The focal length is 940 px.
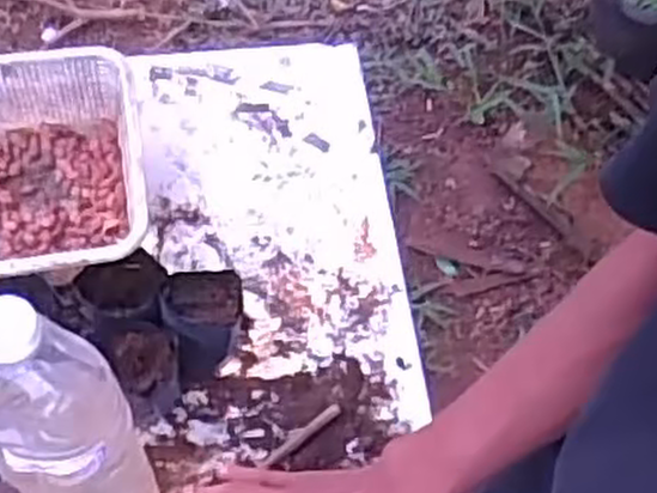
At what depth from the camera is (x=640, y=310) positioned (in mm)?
500

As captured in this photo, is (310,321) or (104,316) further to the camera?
(310,321)

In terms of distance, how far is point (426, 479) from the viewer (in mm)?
581

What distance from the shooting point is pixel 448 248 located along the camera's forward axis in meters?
1.64

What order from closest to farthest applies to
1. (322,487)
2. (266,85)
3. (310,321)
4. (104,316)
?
(322,487) → (104,316) → (310,321) → (266,85)

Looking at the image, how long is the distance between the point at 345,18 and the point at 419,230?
495 millimetres

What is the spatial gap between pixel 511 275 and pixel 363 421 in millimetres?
883

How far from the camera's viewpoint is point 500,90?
5.650ft

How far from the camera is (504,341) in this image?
156.1cm

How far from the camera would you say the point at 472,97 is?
1.75m

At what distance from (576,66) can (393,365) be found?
1.08m

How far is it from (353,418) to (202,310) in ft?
0.49

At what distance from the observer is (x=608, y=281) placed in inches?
19.90

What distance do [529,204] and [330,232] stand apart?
81.9 cm

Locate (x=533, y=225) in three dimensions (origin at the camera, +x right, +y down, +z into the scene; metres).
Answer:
(0.346, -0.035, 1.624)

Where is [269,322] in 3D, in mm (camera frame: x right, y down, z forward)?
(-51, 65, 805)

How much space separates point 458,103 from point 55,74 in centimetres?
102.8

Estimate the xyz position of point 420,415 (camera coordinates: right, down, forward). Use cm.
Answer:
(7.4, 13.8, 77.2)

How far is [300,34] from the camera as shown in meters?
1.88

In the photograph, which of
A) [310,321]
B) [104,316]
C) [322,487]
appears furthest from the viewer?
[310,321]

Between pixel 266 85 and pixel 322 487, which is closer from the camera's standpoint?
pixel 322 487

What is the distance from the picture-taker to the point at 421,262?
1.61 meters
